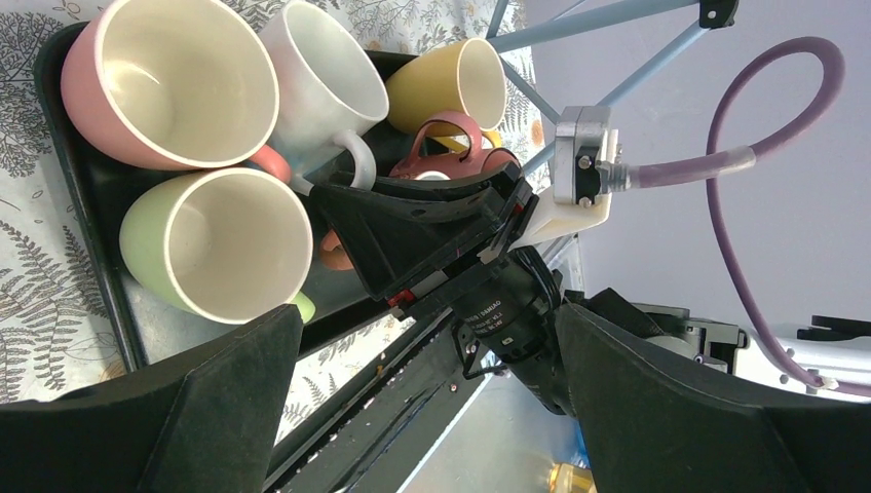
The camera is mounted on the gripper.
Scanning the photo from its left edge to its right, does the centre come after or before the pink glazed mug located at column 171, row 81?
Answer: after
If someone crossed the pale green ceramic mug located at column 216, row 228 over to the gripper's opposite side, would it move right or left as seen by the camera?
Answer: right
